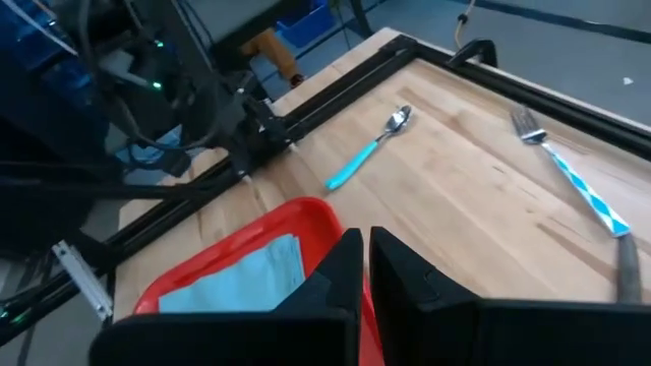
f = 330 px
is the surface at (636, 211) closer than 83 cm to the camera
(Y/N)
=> Y
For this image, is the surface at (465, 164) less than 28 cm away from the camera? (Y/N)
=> N
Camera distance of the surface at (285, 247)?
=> 48.6 cm
